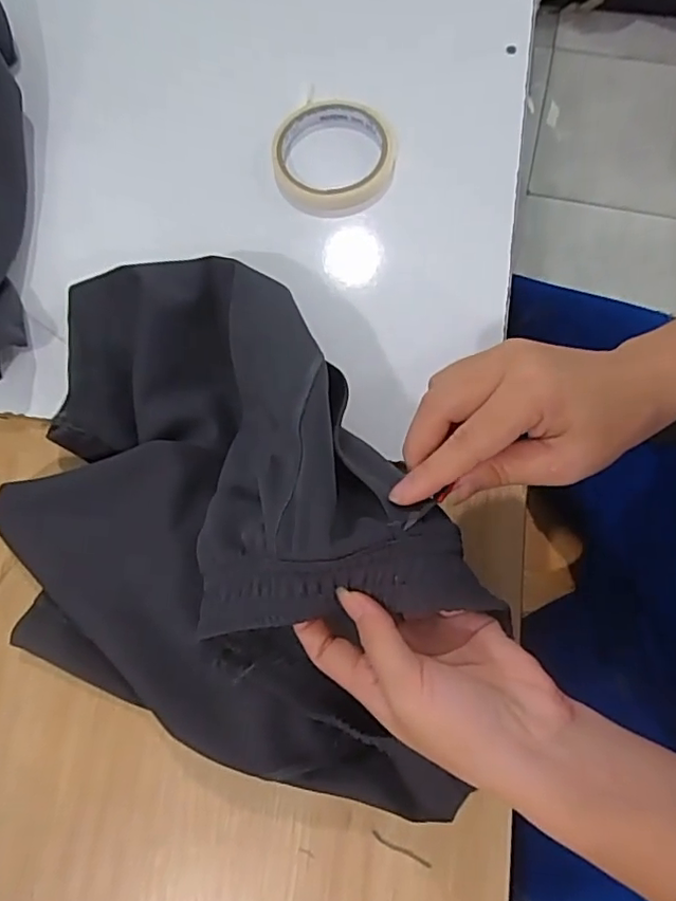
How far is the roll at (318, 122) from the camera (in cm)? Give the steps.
Endpoints: (271, 156), (396, 156)
Physical size ~ 9.7 cm
Size in pixels = 396 - 271 = 125 px
Focal length ~ 610 px
Depth = focal length * physical size / size in pixels = 610 * 9.7 / 125 = 47.3 cm
